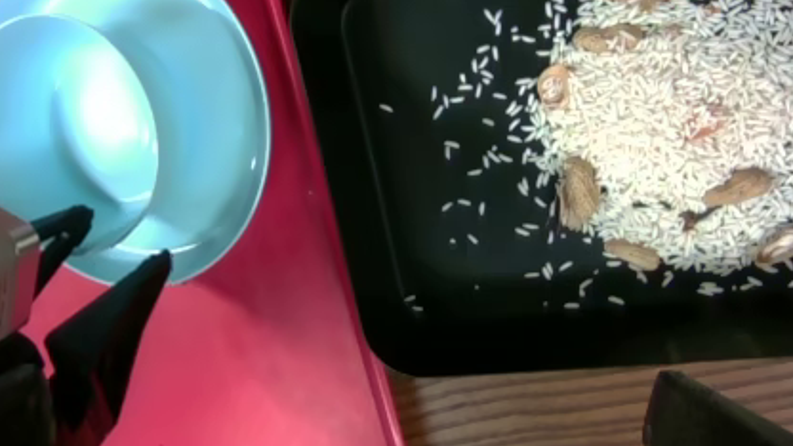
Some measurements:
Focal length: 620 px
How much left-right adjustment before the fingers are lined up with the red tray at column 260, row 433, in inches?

Lining my fingers up with the red tray at column 260, row 433 takes a sideways move of 2.1 in left.

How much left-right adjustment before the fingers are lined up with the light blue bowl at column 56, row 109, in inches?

Lining my fingers up with the light blue bowl at column 56, row 109 takes a sideways move of 6.3 in left.

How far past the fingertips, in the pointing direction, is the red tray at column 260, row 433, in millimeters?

The axial distance from the jaws to the red tray at column 260, row 433 is 192 mm.

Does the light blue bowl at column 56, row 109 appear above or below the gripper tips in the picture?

In the picture, the light blue bowl at column 56, row 109 is above the gripper tips.

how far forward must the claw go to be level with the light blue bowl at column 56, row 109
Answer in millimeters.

Measured along the approach axis, the fingertips are short of the light blue bowl at column 56, row 109 by 247 mm.

